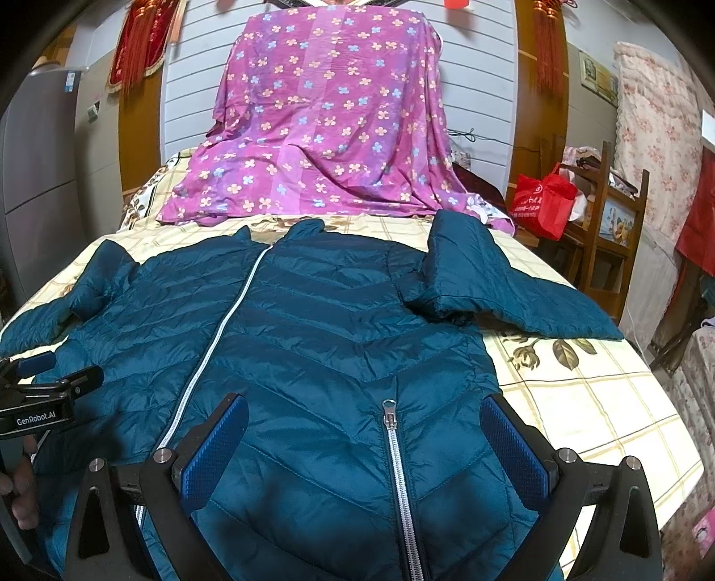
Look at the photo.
Query: What margin of depth does pixel (517, 172) have over pixel (284, 480)? Report lengths in cm.
Result: 92.4
Query: What margin of depth does pixel (250, 352) have over pixel (420, 426)? Report lengths in cm.
Result: 5.5
Query: What margin of depth does pixel (543, 388) have over pixel (133, 402)? Report lengths in cm.
Result: 6.6
Query: What's the distance to pixel (431, 458) from the camera position? Report lengths in cm.
Result: 17.0
Query: How far does pixel (543, 388) sit from pixel (517, 172)? Report lengths in cm.
Result: 129.5
